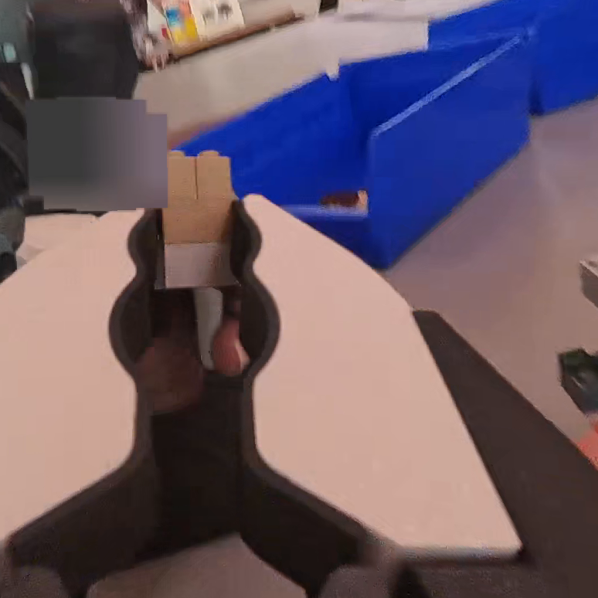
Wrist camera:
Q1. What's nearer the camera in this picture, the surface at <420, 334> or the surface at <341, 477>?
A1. The surface at <341, 477> sits closer.

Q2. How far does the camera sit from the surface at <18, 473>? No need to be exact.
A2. Roughly 3 in from the viewpoint.

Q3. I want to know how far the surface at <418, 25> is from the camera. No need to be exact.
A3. About 45 in.

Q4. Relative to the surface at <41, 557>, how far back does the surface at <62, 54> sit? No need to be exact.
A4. Close to 7 in.

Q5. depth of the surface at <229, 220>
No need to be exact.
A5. Estimated at 5 in.

